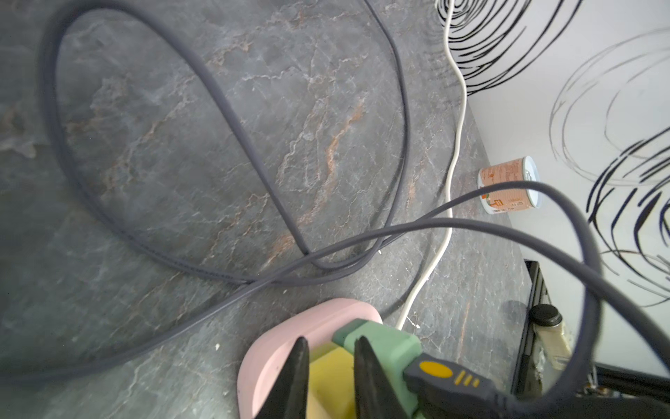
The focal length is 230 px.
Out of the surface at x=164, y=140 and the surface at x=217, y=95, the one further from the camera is the surface at x=217, y=95.
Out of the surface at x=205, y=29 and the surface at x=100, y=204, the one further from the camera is the surface at x=205, y=29.
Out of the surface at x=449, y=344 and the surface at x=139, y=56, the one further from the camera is the surface at x=449, y=344.
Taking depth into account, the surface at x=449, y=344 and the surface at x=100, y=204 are 325 millimetres apart.
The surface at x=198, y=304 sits 127 millimetres from the camera.
